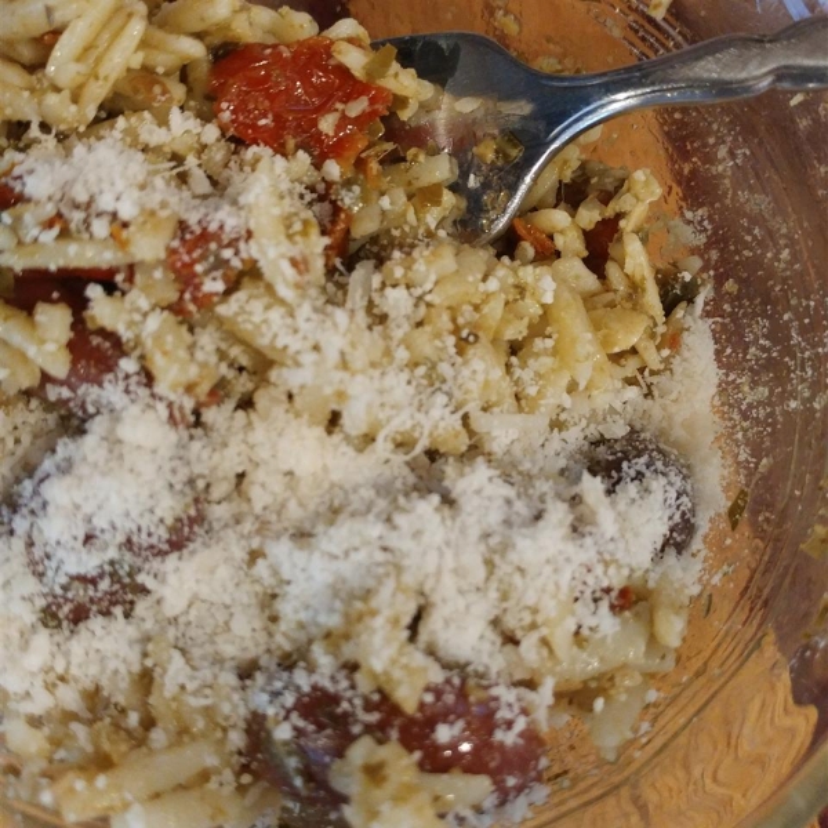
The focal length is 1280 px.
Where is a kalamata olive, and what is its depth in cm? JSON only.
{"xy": [424, 733], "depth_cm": 11.3}
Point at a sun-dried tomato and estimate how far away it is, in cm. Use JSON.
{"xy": [297, 100], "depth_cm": 12.5}
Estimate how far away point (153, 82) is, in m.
0.123
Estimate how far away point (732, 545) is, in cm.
13.7
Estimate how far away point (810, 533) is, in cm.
13.6
